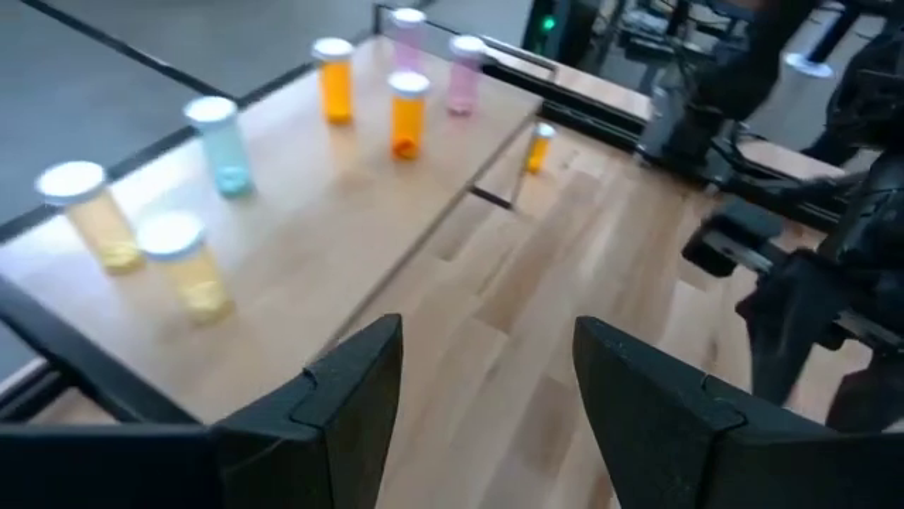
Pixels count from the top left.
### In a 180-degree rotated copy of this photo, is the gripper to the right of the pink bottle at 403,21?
No

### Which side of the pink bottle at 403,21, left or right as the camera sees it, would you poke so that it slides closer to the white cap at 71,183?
Right

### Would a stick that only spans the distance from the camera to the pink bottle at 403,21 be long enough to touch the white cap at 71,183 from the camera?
Yes

